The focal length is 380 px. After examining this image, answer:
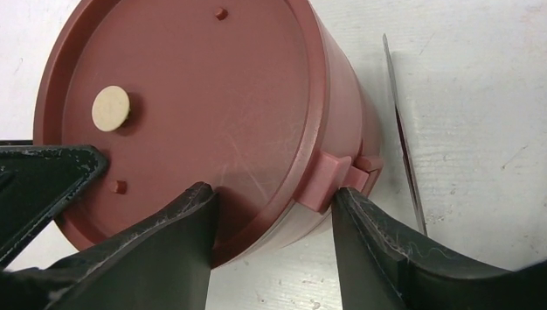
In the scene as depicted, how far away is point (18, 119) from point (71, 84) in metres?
0.330

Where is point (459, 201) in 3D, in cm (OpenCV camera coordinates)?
(12.8, 3.2, 25.9)

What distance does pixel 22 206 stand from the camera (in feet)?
0.499

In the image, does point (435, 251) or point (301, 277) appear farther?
point (301, 277)

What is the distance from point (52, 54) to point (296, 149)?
0.441 ft

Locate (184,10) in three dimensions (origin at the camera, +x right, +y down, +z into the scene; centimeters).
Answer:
(-3.9, -6.3, 16.5)

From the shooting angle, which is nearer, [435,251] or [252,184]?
[435,251]

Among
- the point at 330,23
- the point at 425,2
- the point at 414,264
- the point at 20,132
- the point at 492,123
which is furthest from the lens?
the point at 20,132

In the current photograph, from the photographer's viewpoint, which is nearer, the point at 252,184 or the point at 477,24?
the point at 252,184

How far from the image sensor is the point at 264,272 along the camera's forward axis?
30.9cm

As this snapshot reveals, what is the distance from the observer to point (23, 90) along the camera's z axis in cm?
45.2

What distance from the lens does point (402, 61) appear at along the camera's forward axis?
0.283 m

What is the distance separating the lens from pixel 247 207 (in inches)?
5.52

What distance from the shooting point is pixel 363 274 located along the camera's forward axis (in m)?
0.092

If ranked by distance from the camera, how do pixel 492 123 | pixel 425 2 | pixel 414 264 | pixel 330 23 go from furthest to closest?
1. pixel 330 23
2. pixel 425 2
3. pixel 492 123
4. pixel 414 264

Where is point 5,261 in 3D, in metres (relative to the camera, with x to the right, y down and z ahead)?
(-0.102, 0.040, 0.146)

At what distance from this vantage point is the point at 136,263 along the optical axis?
0.078 metres

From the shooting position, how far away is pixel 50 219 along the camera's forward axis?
6.13 inches

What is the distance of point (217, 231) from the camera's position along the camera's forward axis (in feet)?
0.458

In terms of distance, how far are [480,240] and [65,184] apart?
0.248 meters

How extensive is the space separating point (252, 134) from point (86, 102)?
0.299ft

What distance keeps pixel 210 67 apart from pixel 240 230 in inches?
2.63
